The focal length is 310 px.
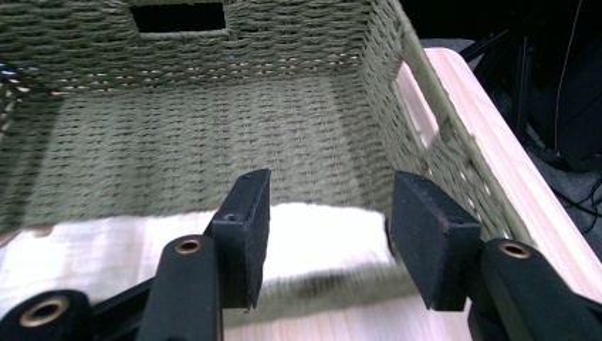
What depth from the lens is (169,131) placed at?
31.9 cm

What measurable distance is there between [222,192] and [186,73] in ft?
0.476

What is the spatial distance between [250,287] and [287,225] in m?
0.197

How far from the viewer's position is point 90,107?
12.91 inches

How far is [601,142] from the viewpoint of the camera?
3.374ft

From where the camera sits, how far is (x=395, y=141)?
28.8 cm

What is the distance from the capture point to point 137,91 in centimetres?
34.3

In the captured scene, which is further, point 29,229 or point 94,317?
point 29,229

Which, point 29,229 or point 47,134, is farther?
point 47,134

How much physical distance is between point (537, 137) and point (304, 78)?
1245 millimetres

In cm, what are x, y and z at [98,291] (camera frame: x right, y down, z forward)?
(-14.0, 8.4, 21.2)

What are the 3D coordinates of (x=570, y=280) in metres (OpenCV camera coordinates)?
(0.230, 0.094, 0.262)

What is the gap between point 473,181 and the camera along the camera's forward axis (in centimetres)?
18.6

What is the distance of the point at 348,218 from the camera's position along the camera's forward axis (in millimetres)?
277

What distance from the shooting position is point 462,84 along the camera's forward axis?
38.8 centimetres

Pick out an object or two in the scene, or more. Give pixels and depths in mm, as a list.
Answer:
- cloth [313, 237]: 265 mm

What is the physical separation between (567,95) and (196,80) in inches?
50.88

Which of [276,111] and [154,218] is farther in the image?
[276,111]
